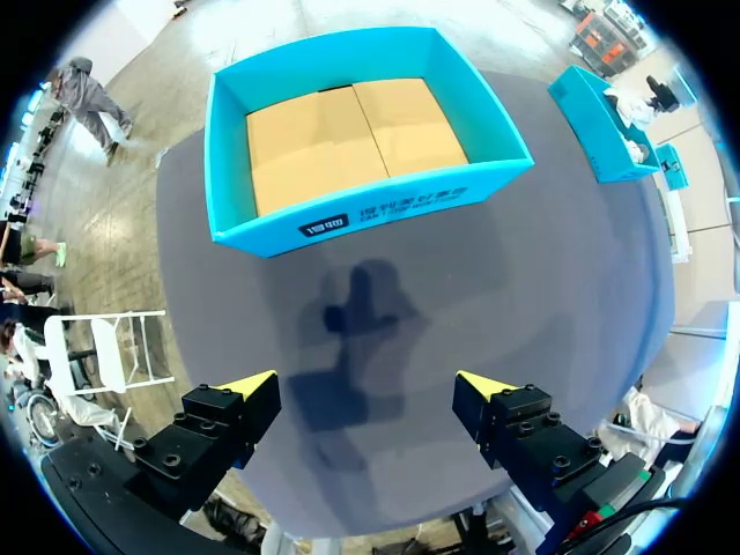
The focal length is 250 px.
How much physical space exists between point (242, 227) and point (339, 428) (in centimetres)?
32.9

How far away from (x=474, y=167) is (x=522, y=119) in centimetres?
36.5

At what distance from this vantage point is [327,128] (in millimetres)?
348

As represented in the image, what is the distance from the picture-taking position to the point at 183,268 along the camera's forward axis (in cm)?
34.1

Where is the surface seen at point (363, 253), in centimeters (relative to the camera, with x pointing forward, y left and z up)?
(35.1, 0.6, 4.2)

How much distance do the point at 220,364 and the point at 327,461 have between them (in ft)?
0.827

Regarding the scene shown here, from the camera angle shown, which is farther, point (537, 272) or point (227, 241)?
point (537, 272)

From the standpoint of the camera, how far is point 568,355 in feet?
1.180

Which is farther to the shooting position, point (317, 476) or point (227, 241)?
point (317, 476)

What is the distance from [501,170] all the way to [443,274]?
17.7cm

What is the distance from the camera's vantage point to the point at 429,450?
0.349 m

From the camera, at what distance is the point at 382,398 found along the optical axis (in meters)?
0.349

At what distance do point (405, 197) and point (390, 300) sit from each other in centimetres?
15.3

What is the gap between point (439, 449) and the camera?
0.350 meters

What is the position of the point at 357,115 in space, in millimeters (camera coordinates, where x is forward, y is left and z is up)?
(350, 17, 289)

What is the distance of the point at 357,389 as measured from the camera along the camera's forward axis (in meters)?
0.348

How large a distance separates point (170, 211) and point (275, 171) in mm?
234

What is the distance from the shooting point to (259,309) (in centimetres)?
34.5

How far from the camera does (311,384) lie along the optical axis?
0.346 meters

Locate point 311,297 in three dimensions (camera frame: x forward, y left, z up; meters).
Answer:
(0.348, 0.082, -0.022)
